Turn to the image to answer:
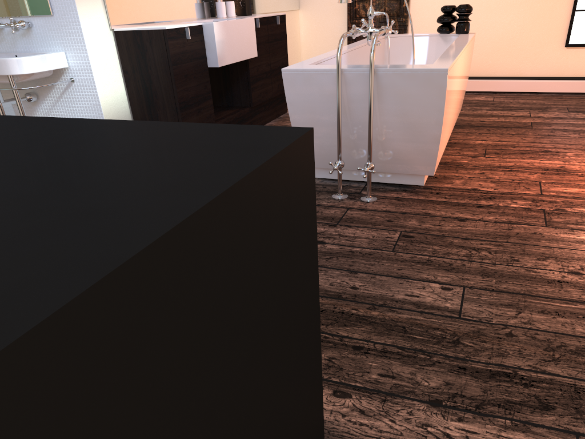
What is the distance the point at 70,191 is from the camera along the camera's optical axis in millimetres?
607

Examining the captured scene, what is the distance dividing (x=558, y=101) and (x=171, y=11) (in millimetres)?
3514

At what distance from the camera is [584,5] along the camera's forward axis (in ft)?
15.7

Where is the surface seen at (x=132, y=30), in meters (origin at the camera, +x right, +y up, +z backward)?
(-0.94, 1.24, -2.99)

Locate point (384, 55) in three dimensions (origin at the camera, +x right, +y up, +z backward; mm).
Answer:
(768, 1530, -4212)

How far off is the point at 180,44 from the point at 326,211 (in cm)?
143

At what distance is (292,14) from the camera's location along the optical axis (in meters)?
5.56

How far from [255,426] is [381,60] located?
12.6ft

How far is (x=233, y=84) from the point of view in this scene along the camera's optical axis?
4.04m

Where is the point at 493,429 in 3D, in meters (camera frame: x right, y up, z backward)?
(0.50, -0.47, -1.26)

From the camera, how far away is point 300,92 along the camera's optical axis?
2.57 meters

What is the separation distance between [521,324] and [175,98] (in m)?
2.35

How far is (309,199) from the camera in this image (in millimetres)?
878

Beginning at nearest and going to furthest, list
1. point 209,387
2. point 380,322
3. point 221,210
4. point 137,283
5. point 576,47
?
point 137,283
point 221,210
point 209,387
point 380,322
point 576,47

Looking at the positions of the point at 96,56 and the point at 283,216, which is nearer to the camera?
the point at 283,216

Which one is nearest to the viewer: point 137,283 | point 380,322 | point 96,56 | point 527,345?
point 137,283

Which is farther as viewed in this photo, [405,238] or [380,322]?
[405,238]

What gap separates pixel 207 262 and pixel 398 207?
2085 millimetres

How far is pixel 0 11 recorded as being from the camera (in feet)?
9.61

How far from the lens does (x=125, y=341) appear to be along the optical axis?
0.45 meters

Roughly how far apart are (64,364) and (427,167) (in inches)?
97.3

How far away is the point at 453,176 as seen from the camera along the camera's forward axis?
2924 millimetres

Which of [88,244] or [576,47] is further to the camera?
[576,47]
